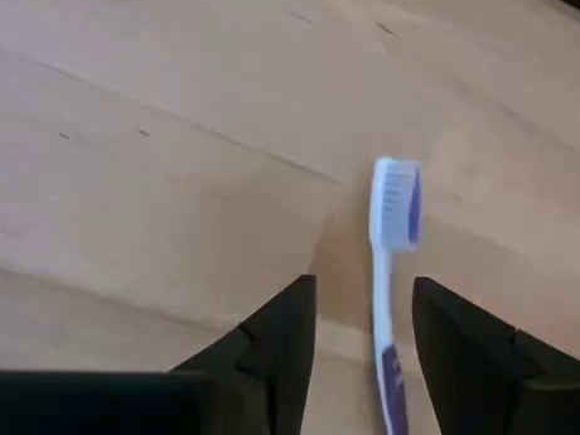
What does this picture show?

A toothbrush lies on a pale tabletop, with two black gripper fingers on either side of its handle.

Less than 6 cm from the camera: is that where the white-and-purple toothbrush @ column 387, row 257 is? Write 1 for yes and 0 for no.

0

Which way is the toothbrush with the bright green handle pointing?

The toothbrush's handle is white and purple, not green, and its head points toward the top of the picture.

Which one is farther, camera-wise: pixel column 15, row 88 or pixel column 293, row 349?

pixel column 15, row 88

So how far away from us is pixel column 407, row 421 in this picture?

14.8 cm

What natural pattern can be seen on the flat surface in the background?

Woodgrain

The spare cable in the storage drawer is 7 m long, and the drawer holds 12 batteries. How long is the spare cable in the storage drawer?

The spare cable is 7 m long.

